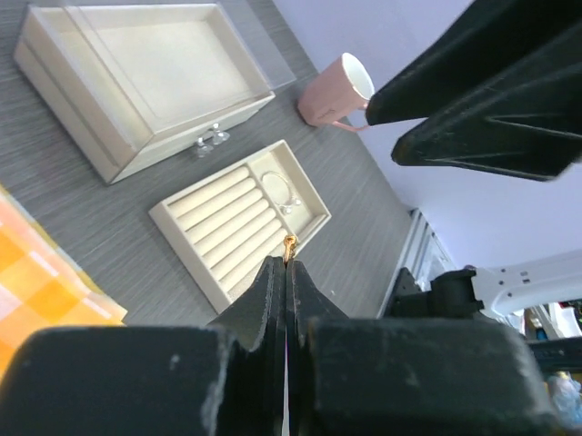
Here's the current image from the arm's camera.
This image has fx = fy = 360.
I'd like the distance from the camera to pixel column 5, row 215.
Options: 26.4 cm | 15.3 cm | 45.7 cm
26.4 cm
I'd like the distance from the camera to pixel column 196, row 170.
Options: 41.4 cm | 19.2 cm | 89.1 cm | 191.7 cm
41.4 cm
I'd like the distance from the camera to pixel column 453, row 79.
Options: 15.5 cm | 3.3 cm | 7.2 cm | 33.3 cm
15.5 cm
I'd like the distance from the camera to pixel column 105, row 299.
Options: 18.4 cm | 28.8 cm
28.8 cm
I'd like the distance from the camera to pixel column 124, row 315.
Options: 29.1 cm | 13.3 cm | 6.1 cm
29.1 cm
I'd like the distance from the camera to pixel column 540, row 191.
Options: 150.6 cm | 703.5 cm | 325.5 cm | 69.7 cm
69.7 cm
